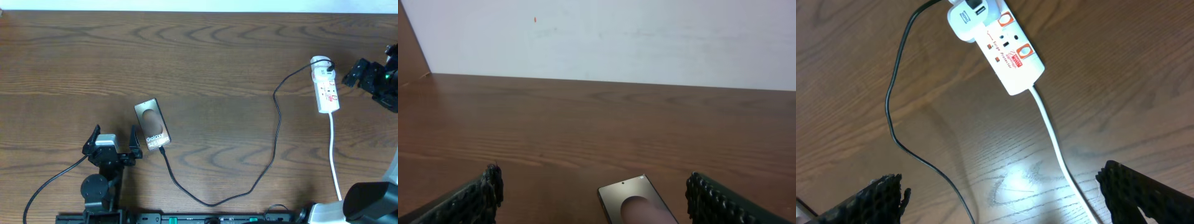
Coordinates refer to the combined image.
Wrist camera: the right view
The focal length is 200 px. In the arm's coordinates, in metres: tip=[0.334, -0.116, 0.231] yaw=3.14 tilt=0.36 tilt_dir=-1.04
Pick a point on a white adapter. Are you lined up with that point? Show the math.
White adapter: at (970, 18)
Where the gripper would land: (1021, 115)
Offset right in the image ≈ -0.065 m
Offset up in the image ≈ 0.134 m
Image right, in the arm's axes = (cos(yaw), sin(yaw)) = (cos(3.14), sin(3.14)) = (-1.000, 0.002)
Image up, in the arm's axes = (-sin(yaw), cos(yaw)) = (-0.002, -1.000)
Move = offset right · image right + offset up · image up = -0.065 · (-1.000, 0.002) + 0.134 · (-0.002, -1.000) = (0.065, -0.134) m
Target = tip + move = (0.334, -0.116) + (0.065, -0.134) = (0.399, -0.250) m
Length of the move = √(0.065² + (-0.134)²) = 0.149 m
Lined up (within 0.02 m)? 0.149 ≥ 0.02, so no
